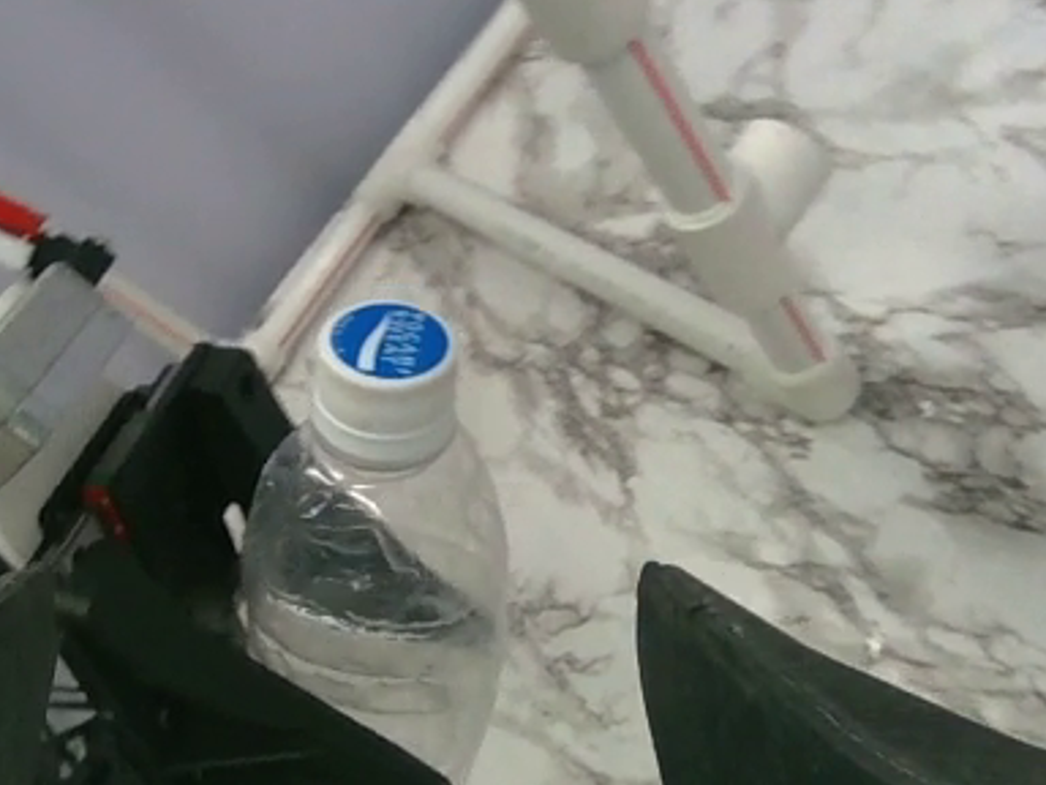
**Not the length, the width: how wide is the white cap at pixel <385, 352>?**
29 millimeters.

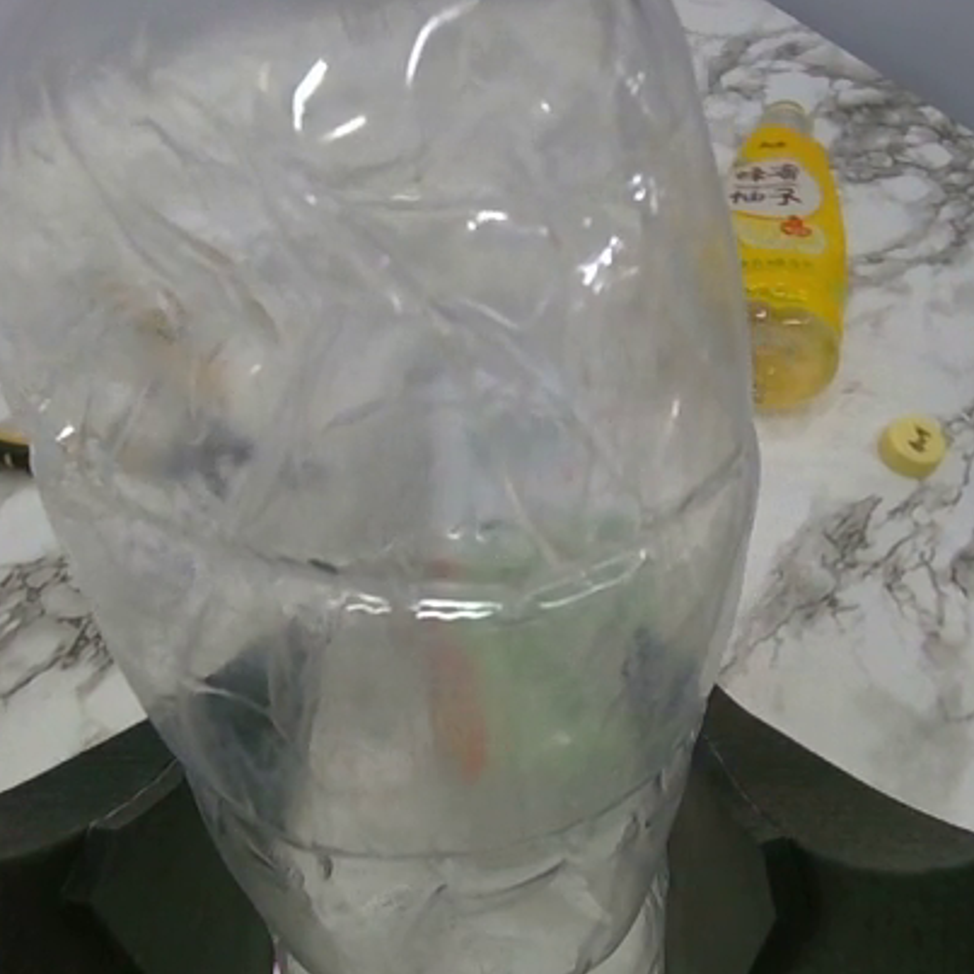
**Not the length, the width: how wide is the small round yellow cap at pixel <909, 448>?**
31 millimeters.

